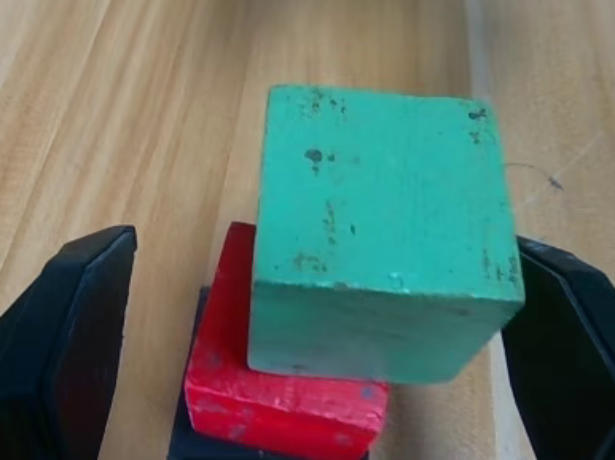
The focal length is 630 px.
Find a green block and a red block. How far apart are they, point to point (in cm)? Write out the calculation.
Green block: at (389, 272), depth ≈ 9.5 cm
Red block: at (314, 419), depth ≈ 12.4 cm
Gap across the image ≈ 3.3 cm
Depth gap = 12.4 - 9.5 = 2.9 cm
Straight-line distance = sqrt(gap across the image^2 + depth gap^2) = sqrt(3.3^2 + 2.9^2) = 4.4 cm
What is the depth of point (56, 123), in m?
0.210
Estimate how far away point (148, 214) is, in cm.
19.1
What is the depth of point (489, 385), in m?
0.163
